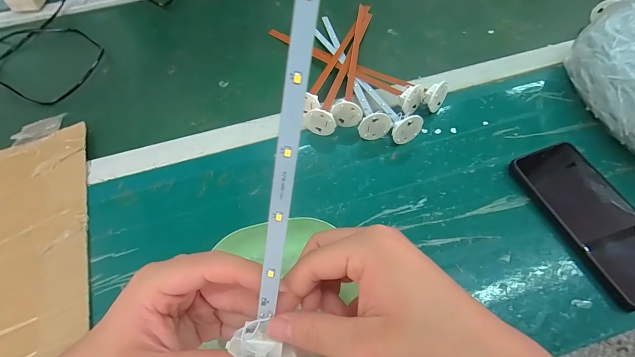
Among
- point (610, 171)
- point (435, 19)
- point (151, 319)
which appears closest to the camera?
point (151, 319)

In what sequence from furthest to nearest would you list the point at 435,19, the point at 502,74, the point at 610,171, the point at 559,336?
1. the point at 435,19
2. the point at 502,74
3. the point at 610,171
4. the point at 559,336

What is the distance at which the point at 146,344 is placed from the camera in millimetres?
170

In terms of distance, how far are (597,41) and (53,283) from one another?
66.1 centimetres

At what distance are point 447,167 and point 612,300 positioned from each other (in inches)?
7.20

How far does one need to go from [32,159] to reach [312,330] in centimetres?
43.4

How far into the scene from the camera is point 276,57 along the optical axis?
49.2 cm

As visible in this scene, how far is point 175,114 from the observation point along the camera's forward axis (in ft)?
1.452

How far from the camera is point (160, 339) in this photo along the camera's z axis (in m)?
0.174

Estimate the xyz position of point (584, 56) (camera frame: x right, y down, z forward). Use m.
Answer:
(0.331, -0.151, 0.383)

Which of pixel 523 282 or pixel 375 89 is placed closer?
pixel 523 282

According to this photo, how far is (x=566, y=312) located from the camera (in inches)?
10.75

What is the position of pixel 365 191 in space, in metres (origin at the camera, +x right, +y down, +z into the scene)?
(0.053, 0.014, 0.344)

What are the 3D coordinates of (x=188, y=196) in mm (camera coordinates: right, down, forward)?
(-146, 20, 352)

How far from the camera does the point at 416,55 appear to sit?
0.476 meters

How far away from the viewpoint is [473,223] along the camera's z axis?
1.046ft

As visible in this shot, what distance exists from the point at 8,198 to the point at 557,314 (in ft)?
1.922

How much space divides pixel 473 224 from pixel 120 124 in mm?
469

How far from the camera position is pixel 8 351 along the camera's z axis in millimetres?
282

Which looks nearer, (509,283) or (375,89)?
(509,283)

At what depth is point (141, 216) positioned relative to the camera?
1.121 feet

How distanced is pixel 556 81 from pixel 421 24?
222mm

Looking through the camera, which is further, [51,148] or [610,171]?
[51,148]
